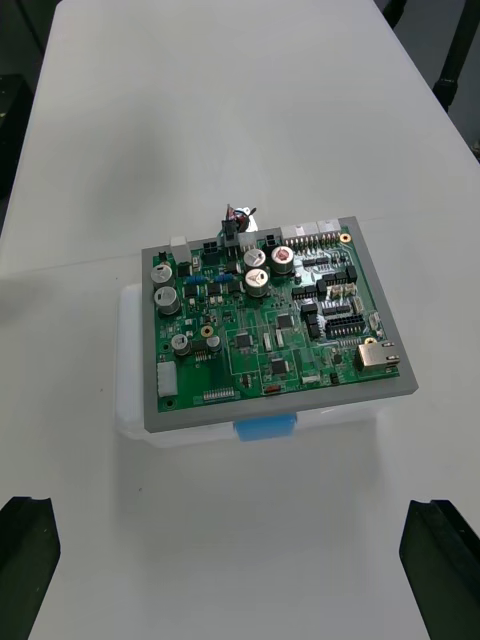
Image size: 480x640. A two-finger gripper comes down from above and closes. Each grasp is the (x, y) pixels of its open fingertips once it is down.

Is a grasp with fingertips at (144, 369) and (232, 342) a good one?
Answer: No

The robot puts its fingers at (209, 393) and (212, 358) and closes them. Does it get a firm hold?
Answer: No

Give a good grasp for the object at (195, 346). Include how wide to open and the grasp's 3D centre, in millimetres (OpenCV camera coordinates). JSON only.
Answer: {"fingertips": [[188, 318], [193, 376]], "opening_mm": 48, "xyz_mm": [-32, 19, 294]}

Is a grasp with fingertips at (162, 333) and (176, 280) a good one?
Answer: No

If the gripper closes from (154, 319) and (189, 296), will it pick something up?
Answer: Yes

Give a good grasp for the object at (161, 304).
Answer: [[148, 309], [190, 300]]

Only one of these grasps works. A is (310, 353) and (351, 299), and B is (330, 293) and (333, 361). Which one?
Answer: B

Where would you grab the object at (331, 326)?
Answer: [[341, 311], [346, 339]]

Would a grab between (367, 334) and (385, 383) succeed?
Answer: Yes

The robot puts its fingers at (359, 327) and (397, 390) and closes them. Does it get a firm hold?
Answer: Yes

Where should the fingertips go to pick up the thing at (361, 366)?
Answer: [[368, 333], [382, 385]]

